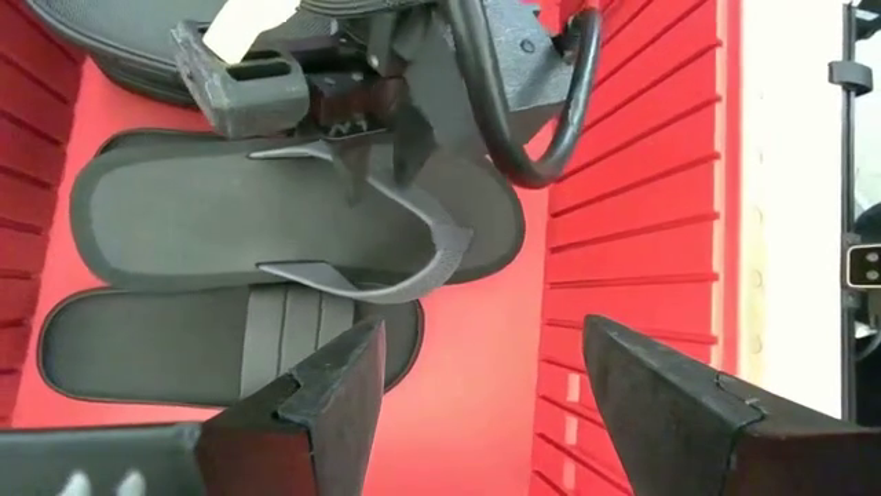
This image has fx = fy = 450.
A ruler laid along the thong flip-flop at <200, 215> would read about 12 in.
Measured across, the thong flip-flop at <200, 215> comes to 3 in.
